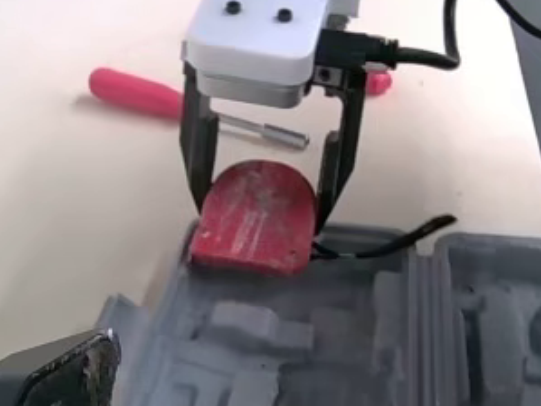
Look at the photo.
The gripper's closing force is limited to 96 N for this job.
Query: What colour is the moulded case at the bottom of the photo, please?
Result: Grey
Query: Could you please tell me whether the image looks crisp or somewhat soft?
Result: The image looks somewhat soft, with little fine detail.
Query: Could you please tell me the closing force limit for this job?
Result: 96 N
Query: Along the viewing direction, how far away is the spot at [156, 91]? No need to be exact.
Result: Its depth is about 509 mm.
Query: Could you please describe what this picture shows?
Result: A gripper with dark fingers holds a red object with a rounded top over a moulded case, with a long-handled tool lying on the pale surface behind it.
